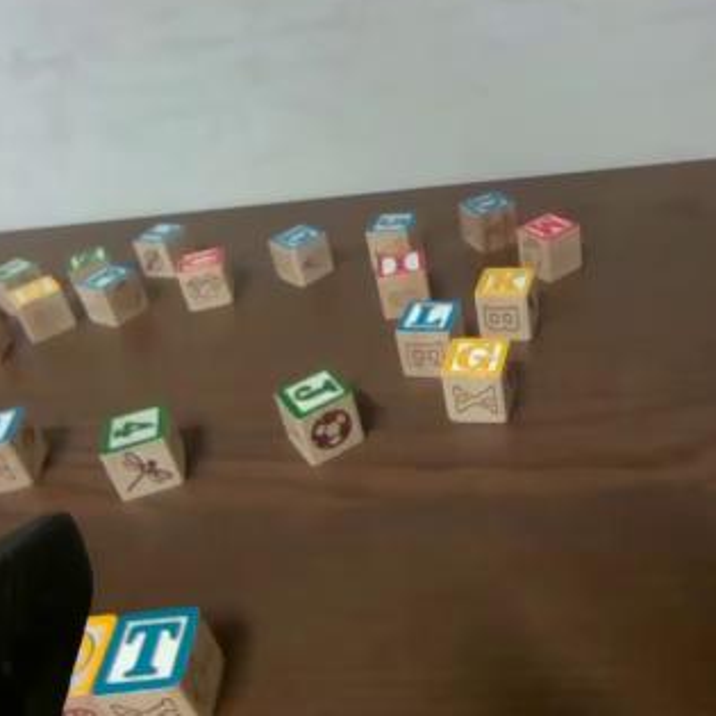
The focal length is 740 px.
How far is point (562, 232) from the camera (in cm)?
45.5
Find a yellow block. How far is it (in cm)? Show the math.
Position in the image: (476, 360)
Opposite edges: (446, 358), (508, 358)
Size in pixels = 508 - 446 = 62 px
Physical size ≈ 3.0 cm
Depth = focal length × physical size / size in pixels = 740 × 3.0 / 62 = 35.8 cm
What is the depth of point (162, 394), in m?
0.42
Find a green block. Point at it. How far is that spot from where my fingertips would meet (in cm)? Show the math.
Where the fingertips would meet: pixel (444, 574), depth ≈ 9.5 cm
Green block: pixel (323, 387), depth ≈ 35.5 cm
Ahead = object depth - fingertip depth = 35.5 - 9.5 = 26.0 cm
Right of the fingertips ≈ -5.8 cm
Down from the fingertips ≈ 0.5 cm
Total distance = √(ahead² + right² + down²) = √(26.0² + (-5.8)² + 0.5²) = 26.6 cm
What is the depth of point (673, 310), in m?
0.42
